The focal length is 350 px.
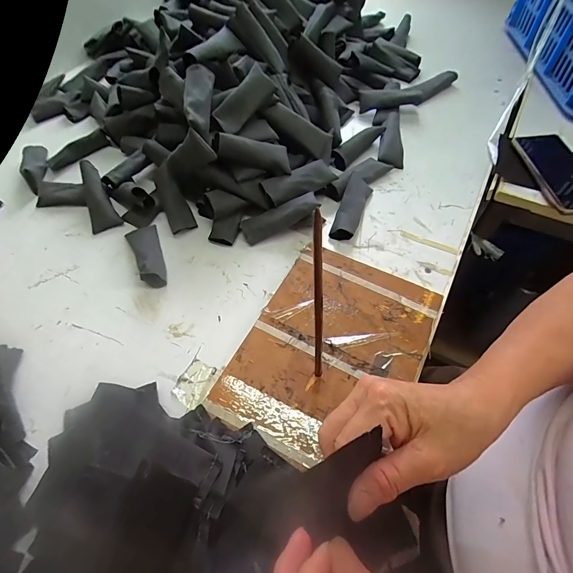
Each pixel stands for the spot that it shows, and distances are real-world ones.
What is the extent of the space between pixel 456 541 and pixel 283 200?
1.337ft

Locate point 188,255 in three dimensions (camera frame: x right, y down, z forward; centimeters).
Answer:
(-13.2, -4.1, 46.6)

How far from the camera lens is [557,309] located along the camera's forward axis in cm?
27.0

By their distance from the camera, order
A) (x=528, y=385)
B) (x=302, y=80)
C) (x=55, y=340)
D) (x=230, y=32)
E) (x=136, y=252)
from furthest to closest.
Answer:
(x=302, y=80), (x=230, y=32), (x=136, y=252), (x=55, y=340), (x=528, y=385)

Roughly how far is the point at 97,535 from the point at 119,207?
0.41m

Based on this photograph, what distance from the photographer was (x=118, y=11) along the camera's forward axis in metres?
1.14

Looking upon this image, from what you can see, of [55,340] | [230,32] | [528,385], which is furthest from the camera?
[230,32]

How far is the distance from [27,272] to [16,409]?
0.638ft

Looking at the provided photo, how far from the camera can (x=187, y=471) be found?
0.961 feet

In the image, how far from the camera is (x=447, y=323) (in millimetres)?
942

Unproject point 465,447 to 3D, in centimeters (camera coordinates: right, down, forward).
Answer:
(10.1, 9.1, 19.4)

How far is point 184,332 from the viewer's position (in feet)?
1.33

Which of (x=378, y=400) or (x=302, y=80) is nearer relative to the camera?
(x=378, y=400)

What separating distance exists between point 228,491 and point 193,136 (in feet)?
1.24

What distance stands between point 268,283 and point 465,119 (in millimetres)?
502

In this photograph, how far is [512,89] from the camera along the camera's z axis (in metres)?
0.62

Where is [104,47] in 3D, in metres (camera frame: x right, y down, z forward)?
(-0.394, -0.518, 0.747)

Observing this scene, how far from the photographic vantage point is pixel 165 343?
397 mm

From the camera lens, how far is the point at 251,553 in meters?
0.27

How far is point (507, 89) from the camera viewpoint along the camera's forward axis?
2.062 ft

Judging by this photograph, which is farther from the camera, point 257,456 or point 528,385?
point 257,456

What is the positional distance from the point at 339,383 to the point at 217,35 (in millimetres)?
523

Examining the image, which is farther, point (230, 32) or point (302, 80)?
point (302, 80)
